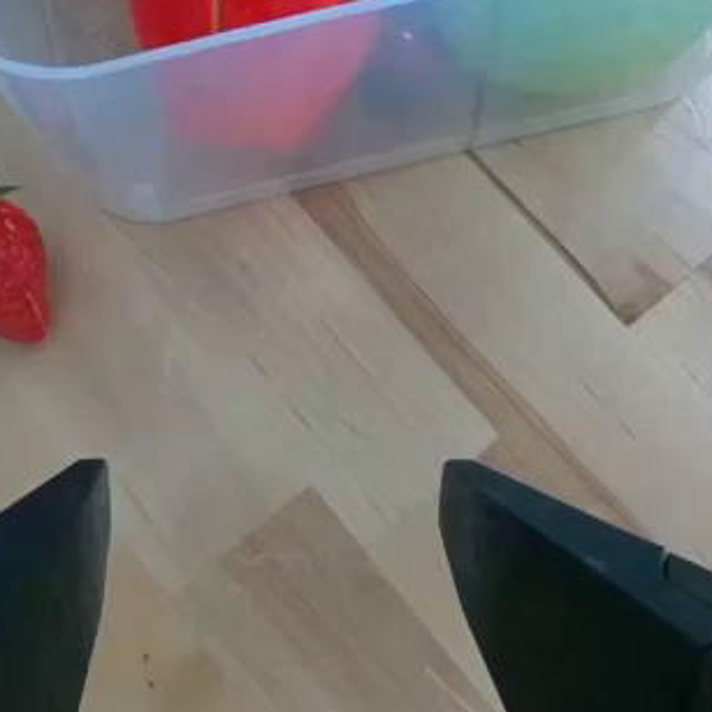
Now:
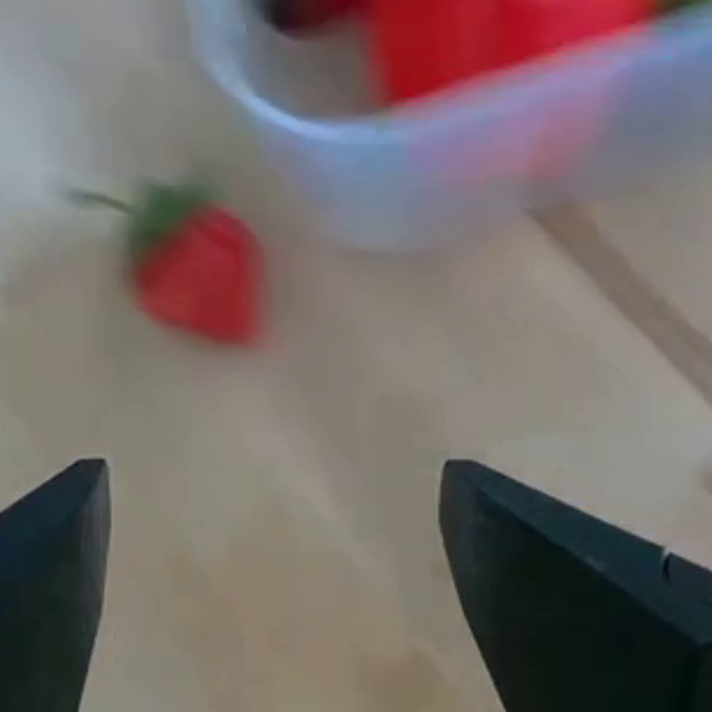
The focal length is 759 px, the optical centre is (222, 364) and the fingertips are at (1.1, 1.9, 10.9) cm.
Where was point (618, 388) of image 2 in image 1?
[388, 384]
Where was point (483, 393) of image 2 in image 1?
[268, 387]
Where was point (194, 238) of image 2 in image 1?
out of view
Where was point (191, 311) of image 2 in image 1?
out of view
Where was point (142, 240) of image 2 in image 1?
out of view
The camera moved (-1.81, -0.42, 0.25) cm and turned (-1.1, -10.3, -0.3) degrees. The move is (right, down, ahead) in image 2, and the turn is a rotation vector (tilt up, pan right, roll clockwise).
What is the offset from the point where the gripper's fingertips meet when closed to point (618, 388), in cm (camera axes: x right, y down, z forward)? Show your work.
Same point in image 1: (388, 384)
Lens distortion: small
With the camera's turn undone = (388, 384) rotated by (1.1, 10.3, 0.3) degrees = (538, 371)
Disparity in x = 538 - 618 = -80 px
Pixels from centre = 538 - 222 = 316 px
Depth = (focal length * move right - pixels from centre * move ahead) / disparity = (759 * (-1.81) - 316 * 0.25) / (-80) = (-1373.79 - 79) / (-80) = -1452.79 / (-80) = 18.2 cm
Right of the camera = (x - centre x) * depth / focal length = (618 - 222) * 18.2 / 759 = 9.5 cm
Down from the camera = (y - centre y) * depth / focal length = (388 - 364) * 18.2 / 759 = 0.6 cm
Offset = (right, down, depth) - fingertips = (9.5, 0.6, 18.2) - (1.1, 1.9, 10.9) = (8.4, -1.3, 7.3) cm
Between the fingers? no
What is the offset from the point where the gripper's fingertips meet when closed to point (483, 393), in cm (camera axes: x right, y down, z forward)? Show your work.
Same point in image 1: (268, 387)
Lens distortion: small
With the camera's turn undone = (268, 387) rotated by (1.1, 10.3, 0.3) degrees = (408, 373)
Disparity in x = 408 - 483 = -75 px
Pixels from centre = 408 - 222 = 186 px
Depth = (focal length * move right - pixels from centre * move ahead) / disparity = (759 * (-1.81) - 186 * 0.25) / (-75) = (-1373.79 - 46.5) / (-75) = -1420.29 / (-75) = 18.9 cm
Right of the camera = (x - centre x) * depth / focal length = (483 - 222) * 18.9 / 759 = 6.5 cm
Down from the camera = (y - centre y) * depth / focal length = (393 - 364) * 18.9 / 759 = 0.7 cm
Offset = (right, down, depth) - fingertips = (6.5, 0.7, 18.9) - (1.1, 1.9, 10.9) = (5.4, -1.2, 8.0) cm
Between the fingers? no
